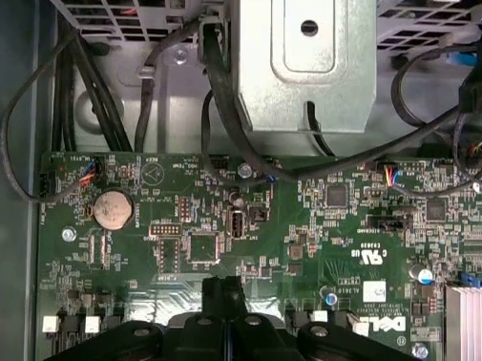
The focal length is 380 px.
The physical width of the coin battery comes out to 2.1cm.
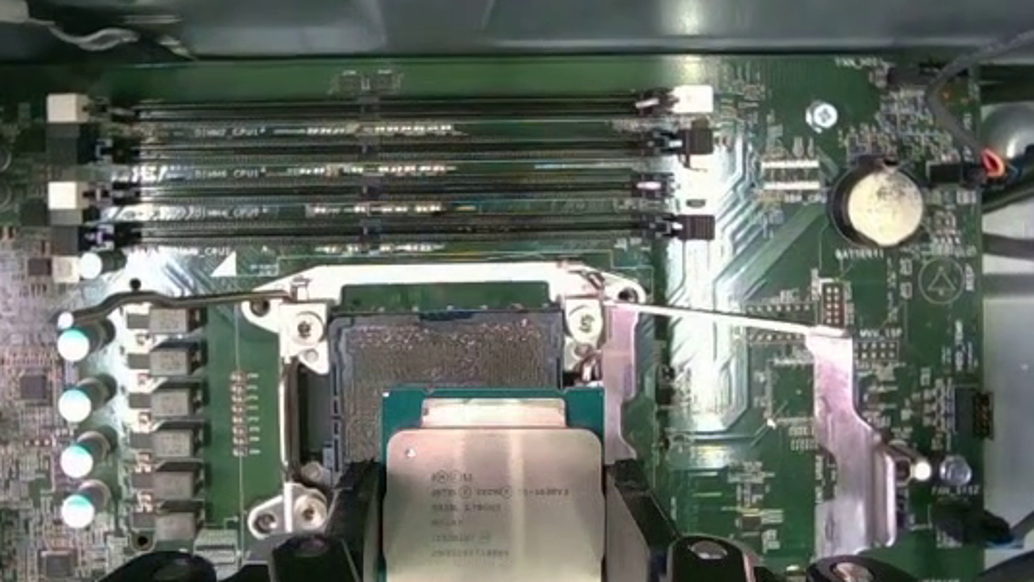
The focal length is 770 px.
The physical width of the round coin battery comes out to 2.3cm.
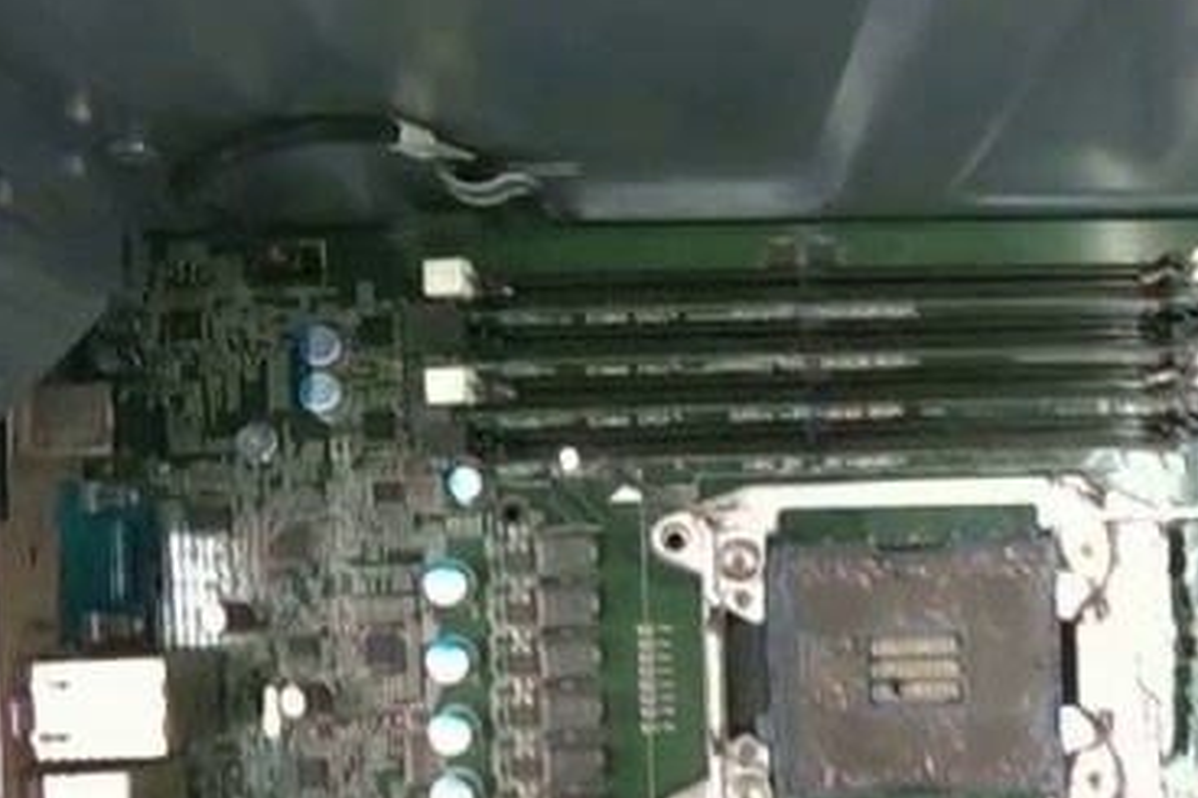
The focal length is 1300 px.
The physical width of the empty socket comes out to 5.9cm.
